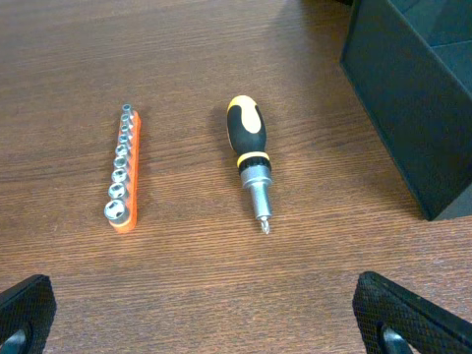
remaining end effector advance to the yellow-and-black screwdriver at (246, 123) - 17cm.
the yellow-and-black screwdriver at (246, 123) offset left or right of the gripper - 3cm to the right.
